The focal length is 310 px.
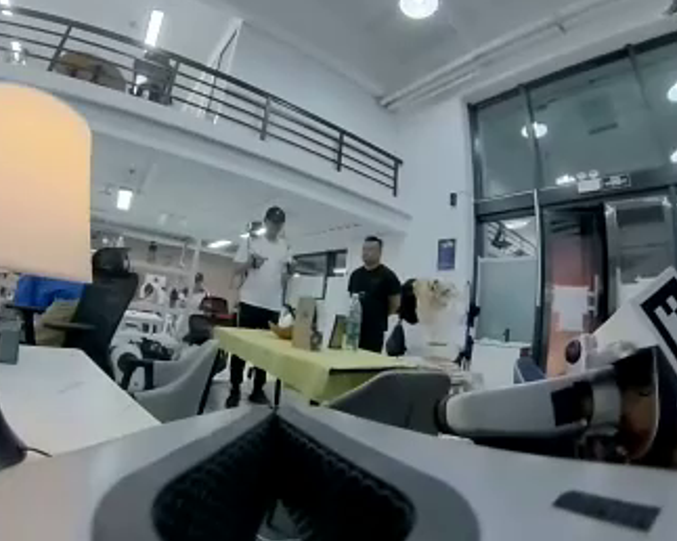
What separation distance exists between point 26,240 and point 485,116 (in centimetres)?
638.8

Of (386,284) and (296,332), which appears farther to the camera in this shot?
(386,284)

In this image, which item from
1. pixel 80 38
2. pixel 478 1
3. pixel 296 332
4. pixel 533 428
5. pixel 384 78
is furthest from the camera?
pixel 384 78

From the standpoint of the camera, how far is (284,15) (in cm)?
406.5

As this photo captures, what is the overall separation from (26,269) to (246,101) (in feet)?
14.535

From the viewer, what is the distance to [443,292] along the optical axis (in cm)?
457.4

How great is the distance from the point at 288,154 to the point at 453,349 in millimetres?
3363

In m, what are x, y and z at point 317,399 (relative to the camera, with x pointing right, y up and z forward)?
(-0.069, -0.494, 1.169)

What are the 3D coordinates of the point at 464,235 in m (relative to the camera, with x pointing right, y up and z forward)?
(1.944, 0.513, 4.830)

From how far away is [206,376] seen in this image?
101.3cm

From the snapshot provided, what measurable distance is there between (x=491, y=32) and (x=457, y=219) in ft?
10.627

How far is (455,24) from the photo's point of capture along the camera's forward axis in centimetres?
438.5

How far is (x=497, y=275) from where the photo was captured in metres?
4.654

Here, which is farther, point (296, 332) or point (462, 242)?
point (462, 242)

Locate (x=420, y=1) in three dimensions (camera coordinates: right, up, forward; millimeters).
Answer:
(1380, 3876, 3765)

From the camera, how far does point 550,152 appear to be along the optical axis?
430.6 centimetres

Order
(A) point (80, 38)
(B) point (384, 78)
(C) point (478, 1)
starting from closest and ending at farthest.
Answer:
(A) point (80, 38), (C) point (478, 1), (B) point (384, 78)

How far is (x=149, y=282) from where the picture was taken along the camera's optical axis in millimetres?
3121

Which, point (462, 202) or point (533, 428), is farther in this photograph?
point (462, 202)

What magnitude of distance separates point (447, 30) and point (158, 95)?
15.645 ft

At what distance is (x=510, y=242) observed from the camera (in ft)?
15.125

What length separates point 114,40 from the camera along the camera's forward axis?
2.604 m

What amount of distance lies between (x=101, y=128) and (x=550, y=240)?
573.1 cm
